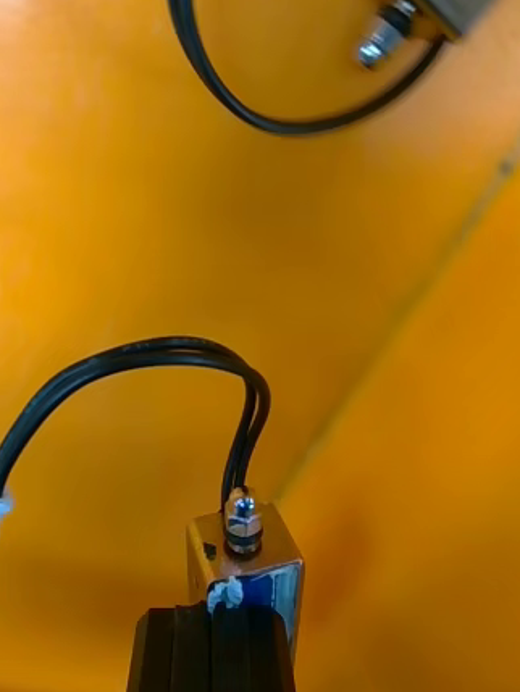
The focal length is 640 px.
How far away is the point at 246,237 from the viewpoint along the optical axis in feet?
0.368

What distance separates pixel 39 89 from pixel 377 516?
0.306 feet

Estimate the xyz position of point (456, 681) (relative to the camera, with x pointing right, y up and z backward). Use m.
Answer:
(0.028, -0.049, -0.095)

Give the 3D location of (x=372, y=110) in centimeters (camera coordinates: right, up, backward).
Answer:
(1.6, 3.4, -9.2)

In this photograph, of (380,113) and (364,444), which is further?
(364,444)

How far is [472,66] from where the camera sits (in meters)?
0.105

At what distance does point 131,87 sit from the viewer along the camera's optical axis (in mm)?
95

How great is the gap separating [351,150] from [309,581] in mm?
85

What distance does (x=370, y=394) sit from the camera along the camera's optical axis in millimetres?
132

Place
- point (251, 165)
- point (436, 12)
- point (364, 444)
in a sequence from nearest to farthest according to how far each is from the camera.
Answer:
1. point (436, 12)
2. point (251, 165)
3. point (364, 444)

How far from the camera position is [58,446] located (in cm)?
12.8

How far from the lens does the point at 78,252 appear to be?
0.349 ft

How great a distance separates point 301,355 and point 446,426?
3.1 centimetres

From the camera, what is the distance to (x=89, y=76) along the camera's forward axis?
92mm

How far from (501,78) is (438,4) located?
0.029 meters

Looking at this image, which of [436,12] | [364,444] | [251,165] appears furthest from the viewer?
[364,444]

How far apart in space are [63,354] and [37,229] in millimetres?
25

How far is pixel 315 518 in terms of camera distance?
13.6 cm

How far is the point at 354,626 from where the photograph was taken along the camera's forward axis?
4.59 inches

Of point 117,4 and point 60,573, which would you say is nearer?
point 117,4

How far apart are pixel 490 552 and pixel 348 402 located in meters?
0.047

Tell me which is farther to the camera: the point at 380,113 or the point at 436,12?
the point at 380,113

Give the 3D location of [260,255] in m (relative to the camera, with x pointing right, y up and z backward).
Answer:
(0.000, 0.016, -0.115)
